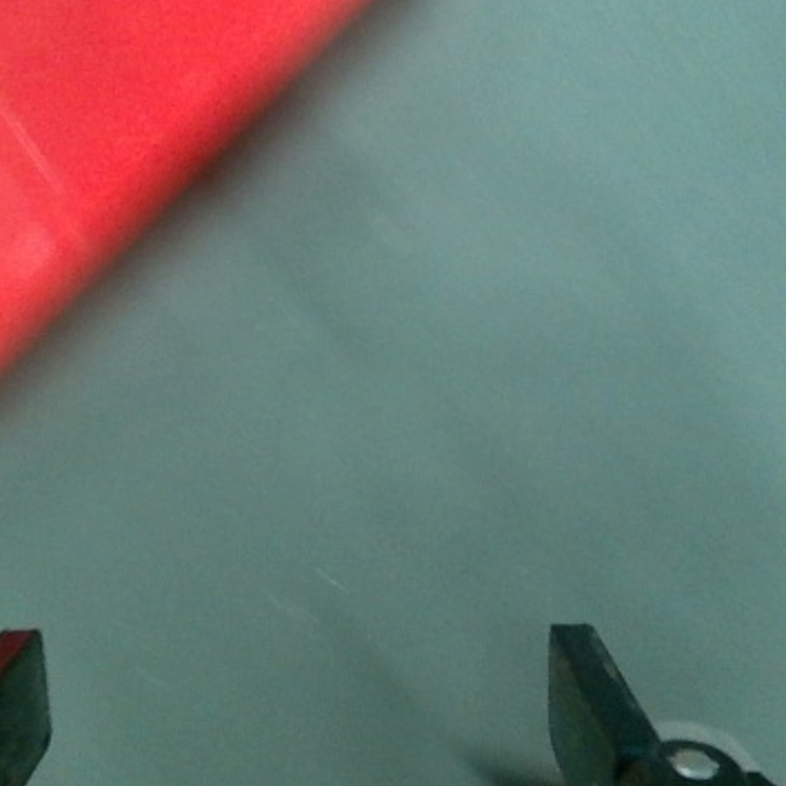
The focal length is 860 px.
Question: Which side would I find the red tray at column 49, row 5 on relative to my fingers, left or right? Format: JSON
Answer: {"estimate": "left"}

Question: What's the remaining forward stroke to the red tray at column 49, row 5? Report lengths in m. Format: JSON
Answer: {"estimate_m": 0.116}

